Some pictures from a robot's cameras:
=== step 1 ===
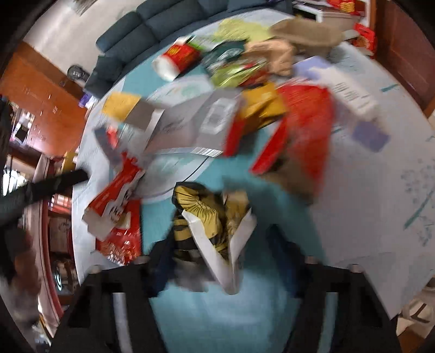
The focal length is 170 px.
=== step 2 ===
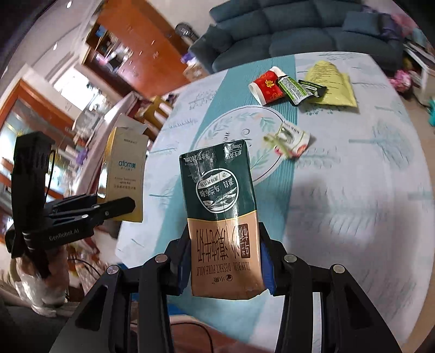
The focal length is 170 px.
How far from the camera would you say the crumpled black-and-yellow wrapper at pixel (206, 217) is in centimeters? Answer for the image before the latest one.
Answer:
9.3 cm
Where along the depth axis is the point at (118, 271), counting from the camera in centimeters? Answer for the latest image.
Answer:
6.5 cm
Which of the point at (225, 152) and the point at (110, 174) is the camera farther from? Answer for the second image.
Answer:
The point at (110, 174)
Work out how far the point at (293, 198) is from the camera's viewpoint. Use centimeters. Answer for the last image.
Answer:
20.8 cm
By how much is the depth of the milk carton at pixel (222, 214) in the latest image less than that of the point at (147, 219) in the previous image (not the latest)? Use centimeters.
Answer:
6.2 cm
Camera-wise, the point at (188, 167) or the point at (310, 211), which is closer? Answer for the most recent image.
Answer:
The point at (188, 167)
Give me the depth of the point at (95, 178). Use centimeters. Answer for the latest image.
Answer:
85.4 cm
